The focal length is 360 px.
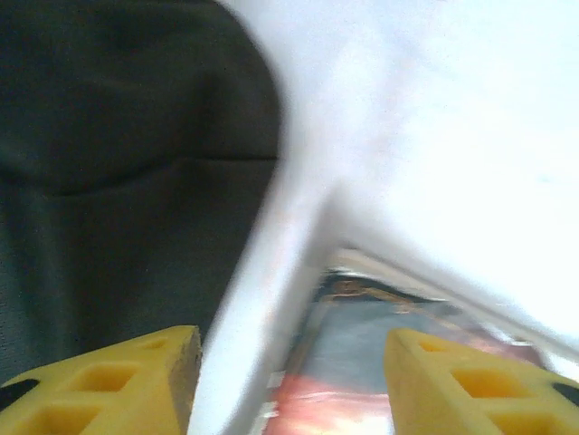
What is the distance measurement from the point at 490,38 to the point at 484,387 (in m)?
0.126

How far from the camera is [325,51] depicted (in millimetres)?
151

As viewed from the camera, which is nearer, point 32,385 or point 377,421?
point 32,385

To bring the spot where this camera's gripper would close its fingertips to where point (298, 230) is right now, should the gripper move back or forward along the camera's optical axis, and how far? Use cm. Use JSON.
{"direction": "forward", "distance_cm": 7.1}

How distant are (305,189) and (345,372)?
0.084 m

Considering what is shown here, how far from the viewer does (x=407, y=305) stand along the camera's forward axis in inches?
5.97

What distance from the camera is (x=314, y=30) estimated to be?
0.151 metres

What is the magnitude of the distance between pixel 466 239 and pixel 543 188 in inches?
1.35

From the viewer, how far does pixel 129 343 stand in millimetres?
79

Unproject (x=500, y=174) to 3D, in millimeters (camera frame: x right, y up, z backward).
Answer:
(85, 17, -140)

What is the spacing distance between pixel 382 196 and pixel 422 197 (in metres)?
0.017

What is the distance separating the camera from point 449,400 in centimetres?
5.9

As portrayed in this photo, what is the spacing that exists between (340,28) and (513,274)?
12.4cm

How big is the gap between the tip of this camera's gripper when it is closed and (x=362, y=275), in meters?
0.070

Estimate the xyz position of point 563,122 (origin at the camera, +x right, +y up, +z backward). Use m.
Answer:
(0.104, 0.036, -0.133)

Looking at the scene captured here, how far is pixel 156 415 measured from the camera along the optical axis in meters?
0.067

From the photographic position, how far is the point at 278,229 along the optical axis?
16.7 cm

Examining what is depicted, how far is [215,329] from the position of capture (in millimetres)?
183

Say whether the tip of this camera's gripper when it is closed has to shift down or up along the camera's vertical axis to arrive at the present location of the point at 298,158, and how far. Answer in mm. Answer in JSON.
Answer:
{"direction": "up", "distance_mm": 60}

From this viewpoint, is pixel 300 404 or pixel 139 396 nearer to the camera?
pixel 139 396

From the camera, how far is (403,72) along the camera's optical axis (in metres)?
0.144

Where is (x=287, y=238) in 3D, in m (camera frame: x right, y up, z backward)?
(0.000, -0.010, -0.166)

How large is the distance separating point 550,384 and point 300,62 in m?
0.140

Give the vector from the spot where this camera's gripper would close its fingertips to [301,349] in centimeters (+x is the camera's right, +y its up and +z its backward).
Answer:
(0.5, -2.7, -7.0)

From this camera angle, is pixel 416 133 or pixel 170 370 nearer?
pixel 170 370
